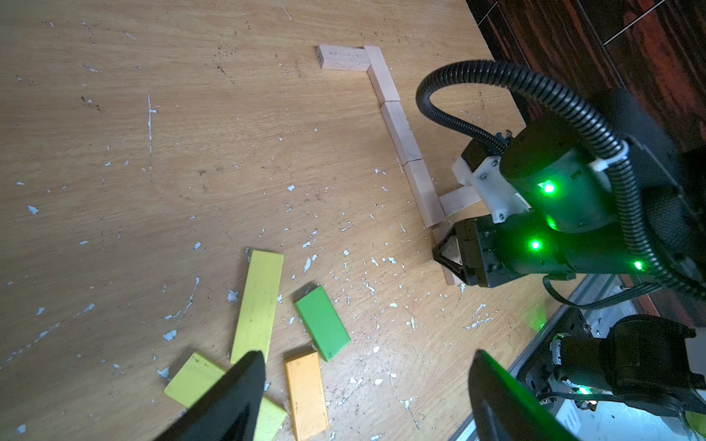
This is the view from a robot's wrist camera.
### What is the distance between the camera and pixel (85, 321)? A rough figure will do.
The range from the camera to pixel (85, 321) is 18 cm.

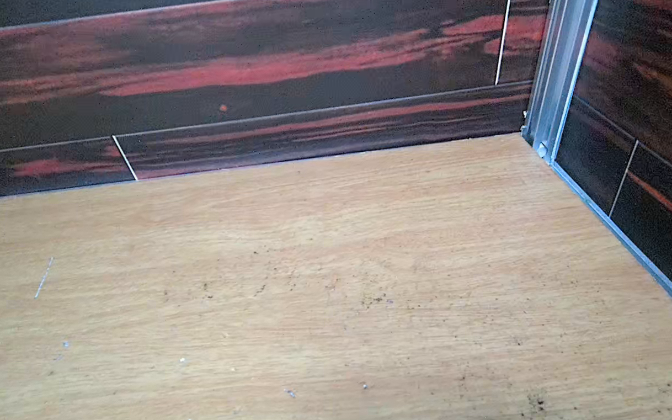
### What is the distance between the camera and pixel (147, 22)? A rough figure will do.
The range from the camera to pixel (147, 22) is 40 cm.

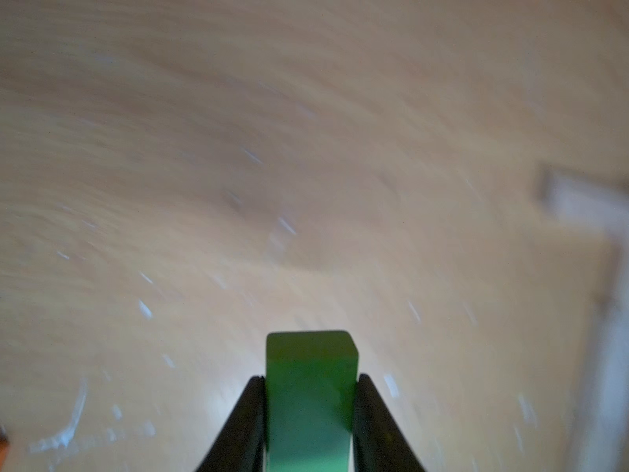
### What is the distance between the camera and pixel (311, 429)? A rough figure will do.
The range from the camera to pixel (311, 429) is 8 cm.

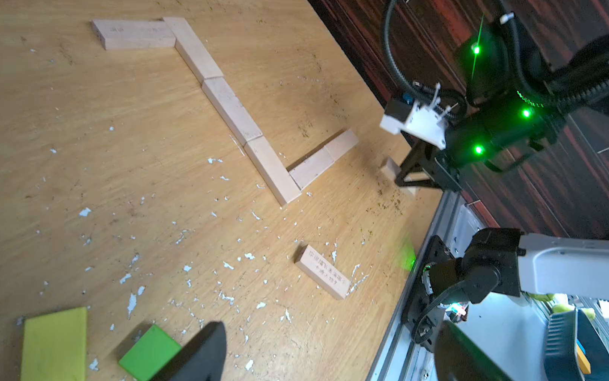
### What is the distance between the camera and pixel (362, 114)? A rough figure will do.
The range from the camera to pixel (362, 114) is 53 cm.

